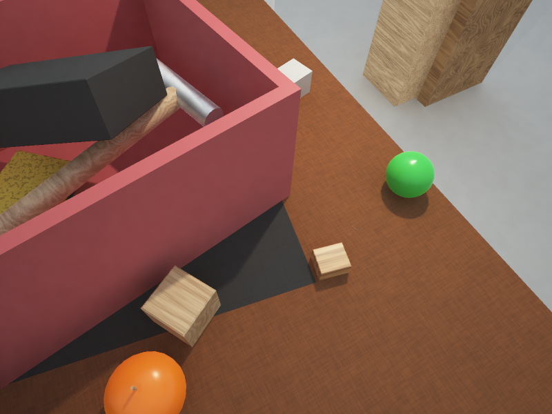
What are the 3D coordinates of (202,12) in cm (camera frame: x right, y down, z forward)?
(-7.5, -19.9, 38.2)

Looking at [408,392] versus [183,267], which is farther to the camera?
[183,267]

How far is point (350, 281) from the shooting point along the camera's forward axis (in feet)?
1.360

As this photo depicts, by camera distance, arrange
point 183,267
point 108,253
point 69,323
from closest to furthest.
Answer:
point 108,253 < point 69,323 < point 183,267

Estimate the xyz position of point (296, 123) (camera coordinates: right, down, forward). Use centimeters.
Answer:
(2.0, -8.1, 36.2)

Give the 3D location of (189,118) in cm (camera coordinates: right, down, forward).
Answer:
(-12.3, -12.6, 53.2)

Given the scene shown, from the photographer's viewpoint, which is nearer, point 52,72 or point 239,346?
point 52,72

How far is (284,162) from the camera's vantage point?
15.82 inches

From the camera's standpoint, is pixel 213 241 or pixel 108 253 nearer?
pixel 108 253

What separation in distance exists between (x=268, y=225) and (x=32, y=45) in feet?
1.124

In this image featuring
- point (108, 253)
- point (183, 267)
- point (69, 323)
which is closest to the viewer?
point (108, 253)

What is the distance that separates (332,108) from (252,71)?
0.230m

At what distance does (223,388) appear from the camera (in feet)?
1.167

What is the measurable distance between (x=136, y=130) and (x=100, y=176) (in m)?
0.125

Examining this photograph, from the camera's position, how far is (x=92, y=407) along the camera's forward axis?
0.345 metres

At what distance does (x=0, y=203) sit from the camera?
0.412 meters

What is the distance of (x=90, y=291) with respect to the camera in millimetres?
334

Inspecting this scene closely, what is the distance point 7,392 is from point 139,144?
1.013 ft

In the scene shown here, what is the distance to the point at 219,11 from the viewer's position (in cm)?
67.4

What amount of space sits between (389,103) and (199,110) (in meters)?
1.492

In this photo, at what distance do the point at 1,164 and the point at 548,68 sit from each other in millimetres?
2290

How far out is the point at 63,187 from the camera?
0.363 metres

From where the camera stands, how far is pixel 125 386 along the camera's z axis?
29.9 centimetres
